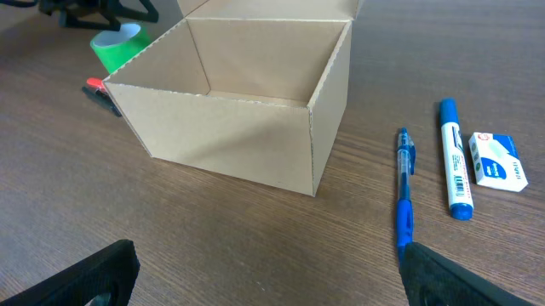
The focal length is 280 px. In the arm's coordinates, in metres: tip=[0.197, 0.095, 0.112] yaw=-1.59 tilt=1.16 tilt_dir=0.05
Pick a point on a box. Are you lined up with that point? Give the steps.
Box: at (226, 133)
Where the gripper would land if lowered straight down: below the image
Offset right in the image ≈ -0.046 m
Offset up in the image ≈ 0.127 m
Image right, in the arm's axes = (cos(yaw), sin(yaw)) = (cos(-1.59), sin(-1.59)) = (-0.019, -1.000)
Image up, in the arm's axes = (-sin(yaw), cos(yaw)) = (1.000, -0.019)
Move = offset right × image right + offset up × image up = -0.046 × (-0.019, -1.000) + 0.127 × (1.000, -0.019) = (0.128, 0.044) m
New position = tip + move = (0.197, 0.095) + (0.128, 0.044) = (0.325, 0.139) m
Distance to move = √(0.128² + 0.044²) = 0.135 m
Lined up (within 0.02 m)? 0.135 ≥ 0.02, so no
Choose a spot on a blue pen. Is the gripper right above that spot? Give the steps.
Blue pen: at (405, 144)
Where the gripper would land if lowered straight down: below the image
Offset right in the image ≈ 0.113 m
Offset up in the image ≈ 0.145 m
Image right, in the arm's axes = (cos(yaw), sin(yaw)) = (cos(-1.59), sin(-1.59)) = (-0.019, -1.000)
Image up, in the arm's axes = (-sin(yaw), cos(yaw)) = (1.000, -0.019)
Move = offset right × image right + offset up × image up = 0.113 × (-0.019, -1.000) + 0.145 × (1.000, -0.019) = (0.143, -0.116) m
New position = tip + move = (0.197, 0.095) + (0.143, -0.116) = (0.340, -0.021) m
Distance to move = √(0.143² + (-0.116)²) = 0.184 m
Lined up (within 0.02 m)? 0.184 ≥ 0.02, so no
